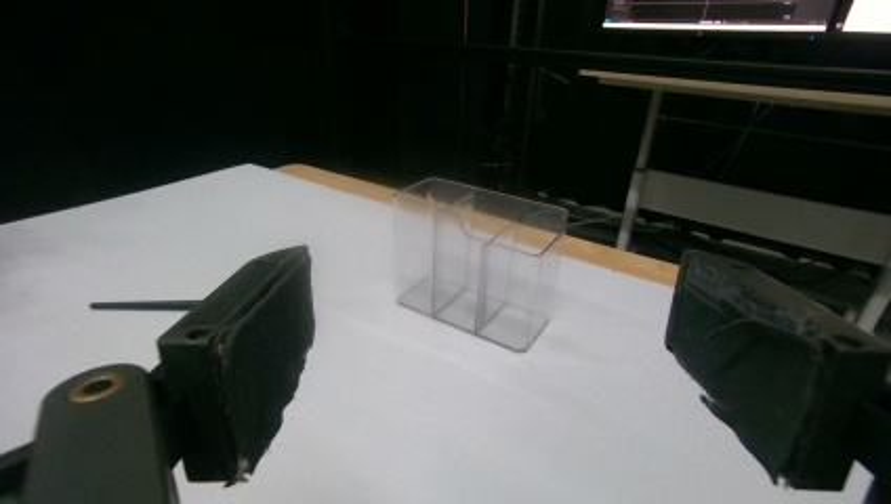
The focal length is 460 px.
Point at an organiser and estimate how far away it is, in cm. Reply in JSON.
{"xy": [478, 261], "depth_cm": 33.8}
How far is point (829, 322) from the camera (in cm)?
6.3
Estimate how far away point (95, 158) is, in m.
1.03
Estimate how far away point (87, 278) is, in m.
0.43
